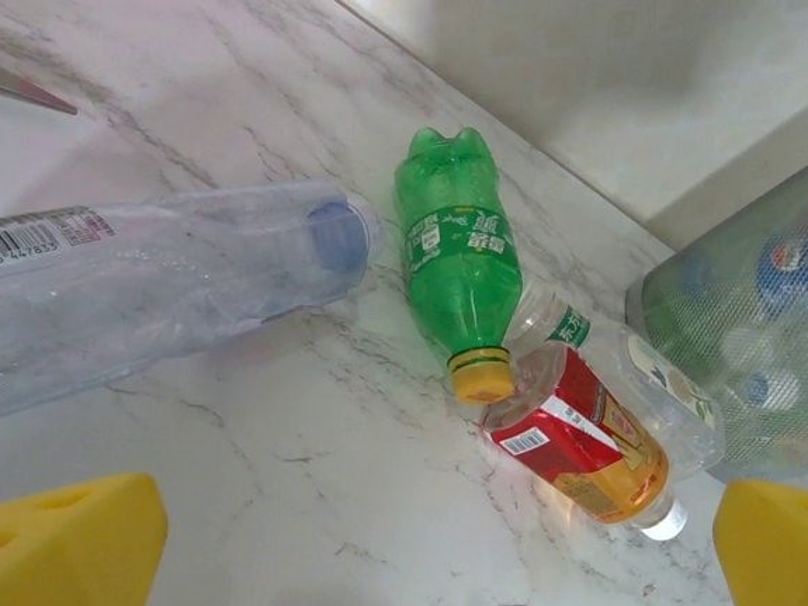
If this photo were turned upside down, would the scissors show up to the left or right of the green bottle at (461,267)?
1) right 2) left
1) right
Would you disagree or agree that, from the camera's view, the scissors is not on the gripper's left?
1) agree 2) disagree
2) disagree
